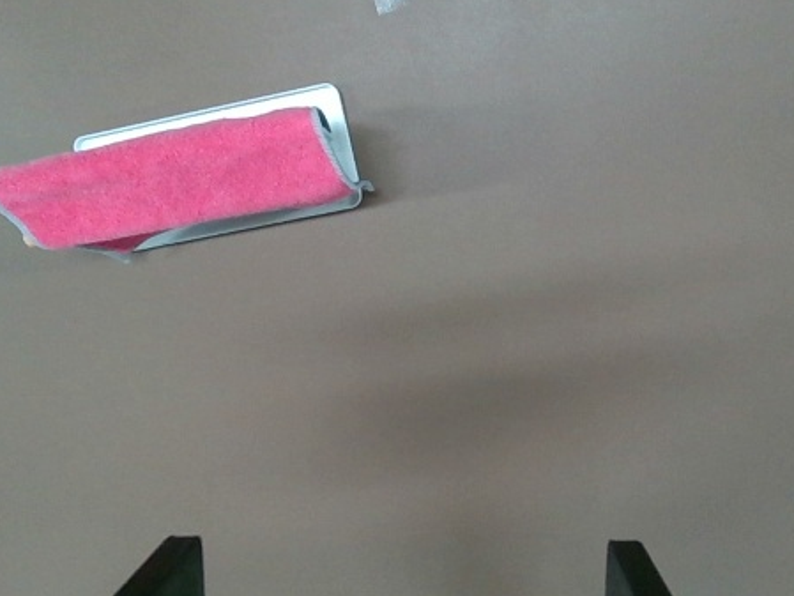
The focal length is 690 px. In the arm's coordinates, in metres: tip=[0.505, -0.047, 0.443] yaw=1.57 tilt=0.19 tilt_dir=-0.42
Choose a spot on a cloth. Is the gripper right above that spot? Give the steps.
Cloth: at (161, 179)
Spot straight below the gripper: (478, 231)
Gap right in the picture ≈ -0.213 m
Gap up in the picture ≈ 0.060 m
Picture right, in the arm's axes = (cos(yaw), sin(yaw)) = (cos(1.57), sin(1.57)) = (0.001, 1.000)
Picture up, in the arm's axes = (-sin(yaw), cos(yaw)) = (-1.000, 0.001)
Move = gap right · picture right + gap up · picture up = -0.213 · (0.001, 1.000) + 0.060 · (-1.000, 0.001) = (-0.060, -0.213) m
New position = tip + move = (0.505, -0.047) + (-0.060, -0.213) = (0.445, -0.260) m
Distance to move = √((-0.060)² + (-0.213)²) = 0.221 m
Lined up (within 0.02 m)? 0.221 ≥ 0.02, so no
